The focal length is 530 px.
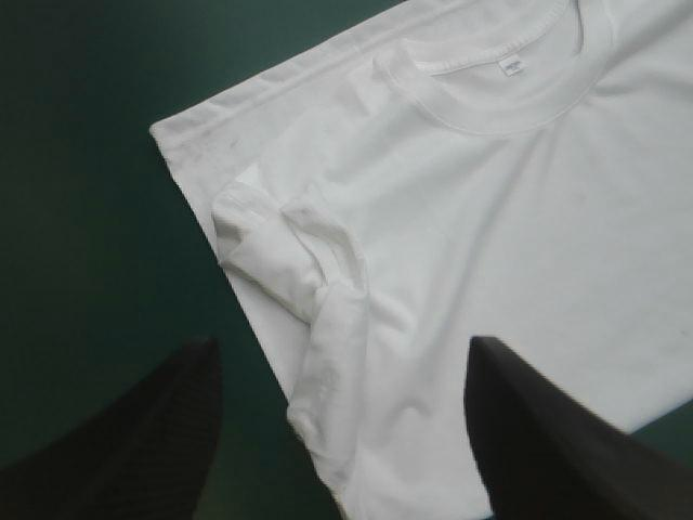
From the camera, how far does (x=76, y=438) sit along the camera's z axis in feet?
0.254

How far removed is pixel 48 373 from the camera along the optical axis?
360 millimetres

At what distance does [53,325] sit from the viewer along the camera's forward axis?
14.45 inches

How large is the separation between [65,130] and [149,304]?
0.481 ft

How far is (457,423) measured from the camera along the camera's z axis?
0.346 meters

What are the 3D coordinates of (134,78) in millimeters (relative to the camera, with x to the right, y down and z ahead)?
(-155, -116, 405)

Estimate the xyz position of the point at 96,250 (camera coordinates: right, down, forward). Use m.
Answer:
(-0.171, 0.012, 0.377)

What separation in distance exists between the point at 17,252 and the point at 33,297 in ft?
0.113

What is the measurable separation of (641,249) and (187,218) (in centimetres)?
31.4

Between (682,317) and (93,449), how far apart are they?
38.5 cm

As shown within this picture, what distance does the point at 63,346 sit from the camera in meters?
0.364

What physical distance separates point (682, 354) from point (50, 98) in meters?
0.477

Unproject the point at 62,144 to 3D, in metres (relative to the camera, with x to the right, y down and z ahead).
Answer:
(-0.204, -0.065, 0.395)

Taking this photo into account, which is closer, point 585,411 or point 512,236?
point 585,411

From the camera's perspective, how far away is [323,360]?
0.330 meters

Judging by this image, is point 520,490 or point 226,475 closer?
point 520,490

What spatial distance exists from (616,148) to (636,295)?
10.4 centimetres

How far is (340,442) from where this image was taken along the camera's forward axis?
32.1 cm

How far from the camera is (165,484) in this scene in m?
0.087

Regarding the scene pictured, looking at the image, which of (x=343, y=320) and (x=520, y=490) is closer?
(x=520, y=490)

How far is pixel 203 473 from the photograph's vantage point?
4.22 inches
